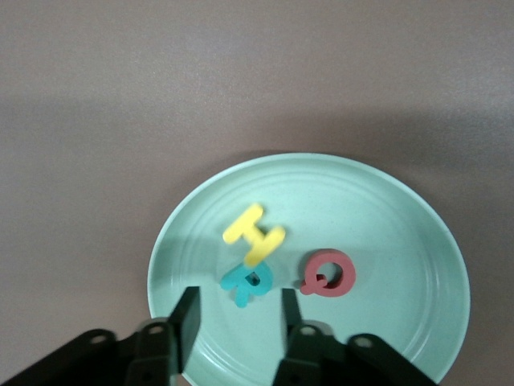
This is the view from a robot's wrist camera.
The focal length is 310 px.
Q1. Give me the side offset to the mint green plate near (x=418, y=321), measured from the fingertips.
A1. For the mint green plate near (x=418, y=321): 4.5 inches to the right.

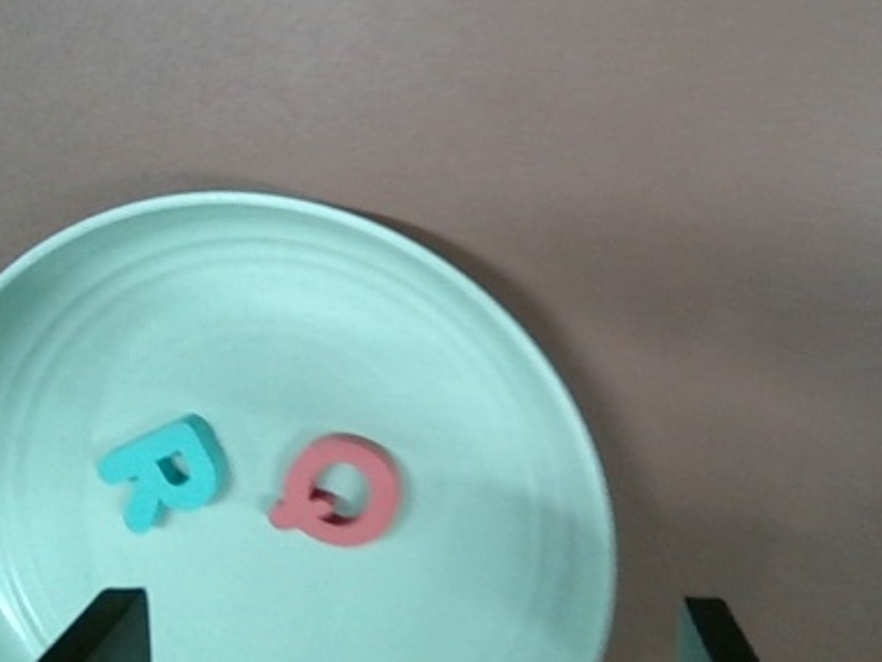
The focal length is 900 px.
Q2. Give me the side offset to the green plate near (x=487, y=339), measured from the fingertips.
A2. For the green plate near (x=487, y=339): 0.6 inches to the right.

